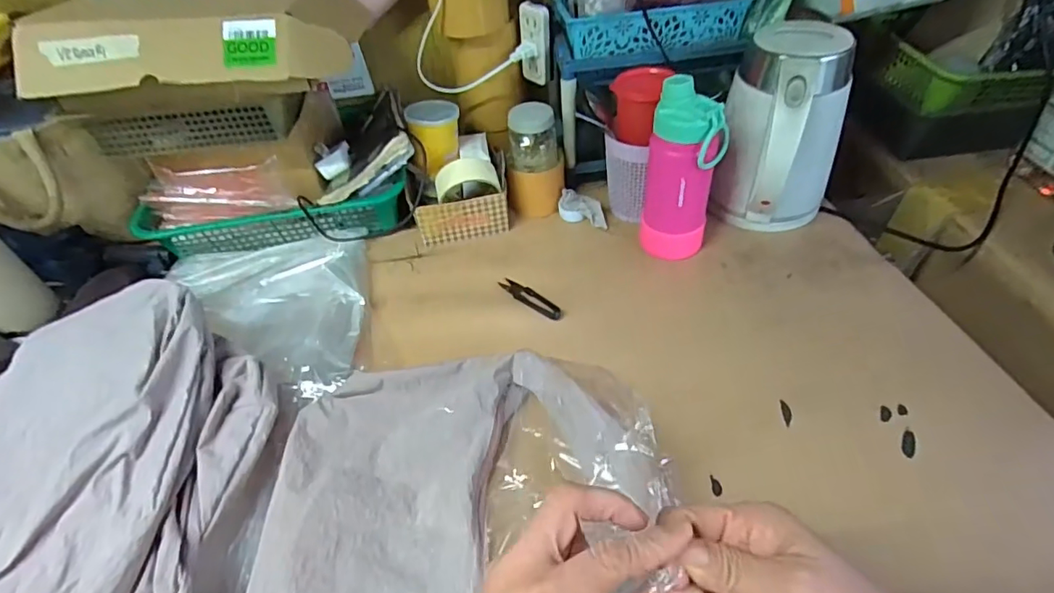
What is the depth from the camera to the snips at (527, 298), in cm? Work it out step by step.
Edge pixels: (499, 281), (561, 318)
Actual size across the line of sight ≈ 8.5 cm
Apparent size = √((561 - 499)² + (318 - 281)²) = 72 px
Focal length ≈ 520 px
Distance from the camera = focal length × actual size / apparent size = 520 × 8.5 / 72 = 61.4 cm
